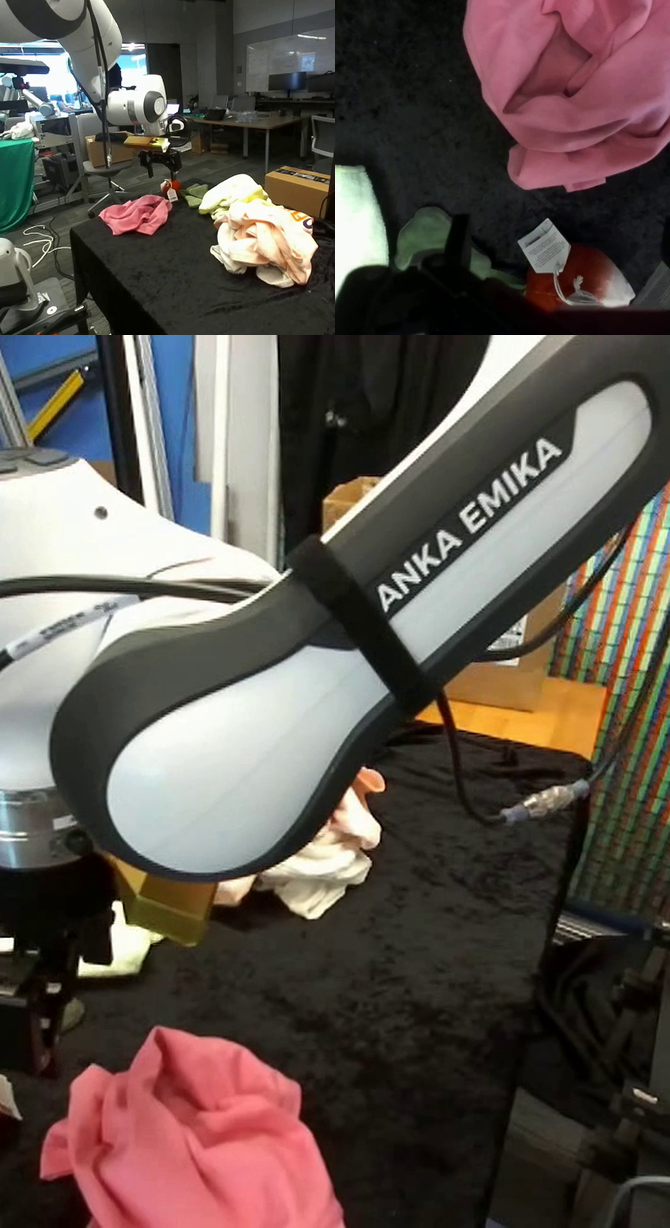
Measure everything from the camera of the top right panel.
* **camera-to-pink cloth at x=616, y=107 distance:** 0.191 m
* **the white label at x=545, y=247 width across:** 0.033 m
